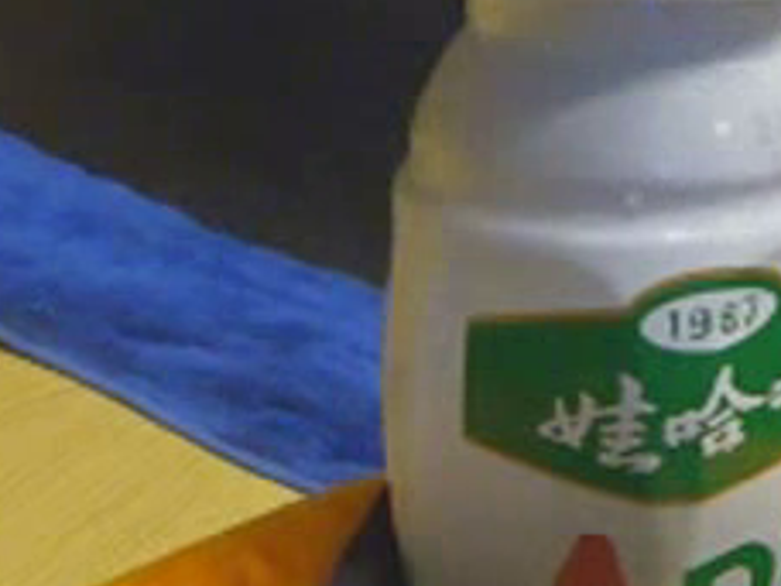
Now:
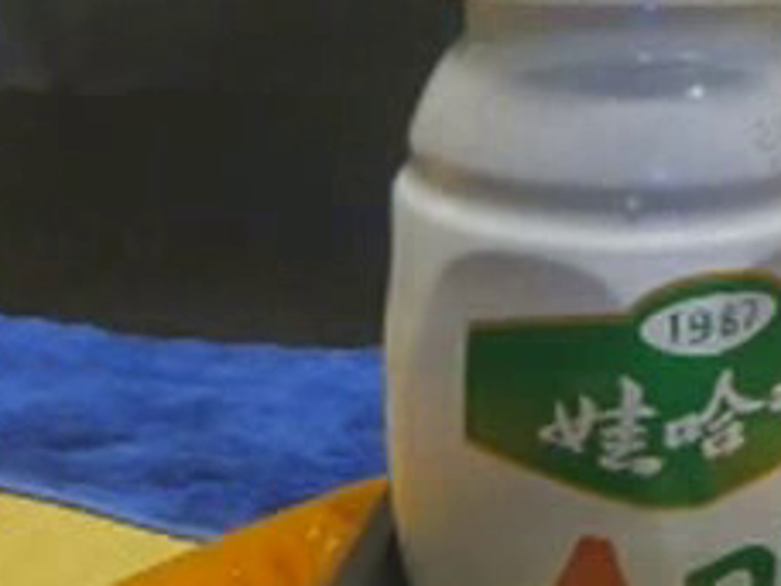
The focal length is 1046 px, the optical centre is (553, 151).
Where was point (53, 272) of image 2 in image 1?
[176, 137]
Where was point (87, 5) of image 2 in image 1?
out of view
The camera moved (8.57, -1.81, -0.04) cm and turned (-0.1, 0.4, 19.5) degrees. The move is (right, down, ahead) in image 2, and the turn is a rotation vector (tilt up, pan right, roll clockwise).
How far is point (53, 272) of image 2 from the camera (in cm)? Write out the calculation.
Match in image 1: (176, 137)
Lens distortion: too large to triangulate
Depth ≈ 54.0 cm
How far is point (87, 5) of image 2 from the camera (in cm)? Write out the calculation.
Match in image 1: out of view, so can't triangulate
Depth ≈ 50.7 cm
